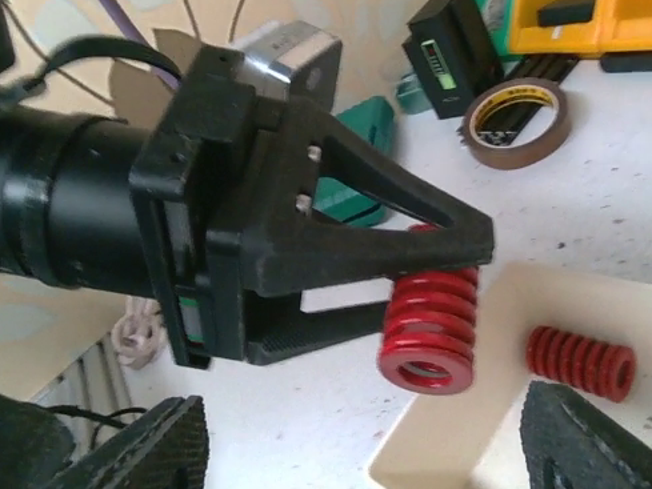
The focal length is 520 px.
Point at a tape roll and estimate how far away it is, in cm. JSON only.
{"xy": [522, 91], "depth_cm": 50.8}
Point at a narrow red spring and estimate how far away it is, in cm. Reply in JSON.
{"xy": [599, 368], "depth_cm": 26.9}
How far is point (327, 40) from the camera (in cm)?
21.2
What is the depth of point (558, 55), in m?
0.555
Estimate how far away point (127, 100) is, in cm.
59.5
